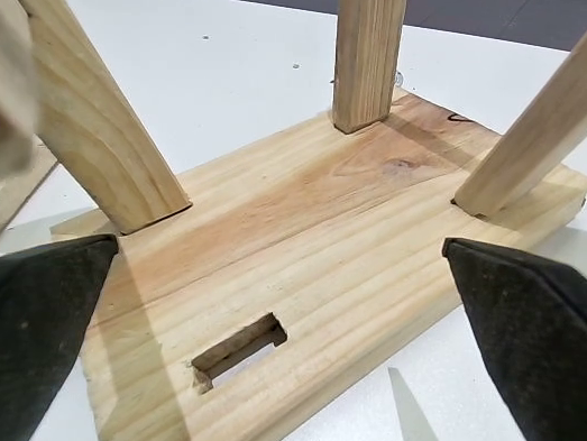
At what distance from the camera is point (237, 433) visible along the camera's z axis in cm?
10.2

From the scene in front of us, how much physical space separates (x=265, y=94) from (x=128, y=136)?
17.6cm

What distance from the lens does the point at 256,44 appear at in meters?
0.370

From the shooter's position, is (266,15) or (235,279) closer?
(235,279)

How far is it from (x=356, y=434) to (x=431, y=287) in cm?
6.0

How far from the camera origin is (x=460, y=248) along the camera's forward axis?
0.092 metres

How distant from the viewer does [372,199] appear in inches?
6.61

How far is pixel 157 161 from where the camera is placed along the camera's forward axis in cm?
15.3

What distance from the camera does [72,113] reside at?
12.7cm

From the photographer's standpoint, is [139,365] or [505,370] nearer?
[505,370]

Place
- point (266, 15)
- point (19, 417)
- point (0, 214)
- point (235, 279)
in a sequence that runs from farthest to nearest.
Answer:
point (266, 15) → point (0, 214) → point (235, 279) → point (19, 417)

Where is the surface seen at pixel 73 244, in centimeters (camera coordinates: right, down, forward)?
(-5.4, 0.6, 8.2)

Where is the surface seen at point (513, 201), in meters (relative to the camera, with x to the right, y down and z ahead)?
(0.099, -0.009, 0.158)

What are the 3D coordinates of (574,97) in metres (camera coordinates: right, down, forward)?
(0.093, -0.041, 0.116)

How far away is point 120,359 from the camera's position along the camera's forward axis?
119 mm

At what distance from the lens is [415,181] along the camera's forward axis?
175 mm

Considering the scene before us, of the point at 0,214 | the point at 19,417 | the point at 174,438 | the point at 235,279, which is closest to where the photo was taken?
the point at 19,417

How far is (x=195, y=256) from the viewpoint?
14.9 cm

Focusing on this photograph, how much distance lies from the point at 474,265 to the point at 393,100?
172 mm

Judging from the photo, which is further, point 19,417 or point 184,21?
point 184,21

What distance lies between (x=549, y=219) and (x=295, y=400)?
13.4 centimetres

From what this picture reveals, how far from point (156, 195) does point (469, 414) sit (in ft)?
0.513

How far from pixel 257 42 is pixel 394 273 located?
0.328 m
